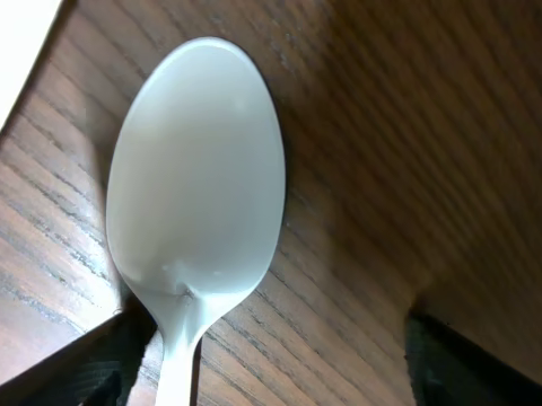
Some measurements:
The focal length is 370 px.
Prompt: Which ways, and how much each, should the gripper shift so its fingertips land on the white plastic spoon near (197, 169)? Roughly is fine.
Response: 1 cm to the left, 4 cm up, 0 cm forward.

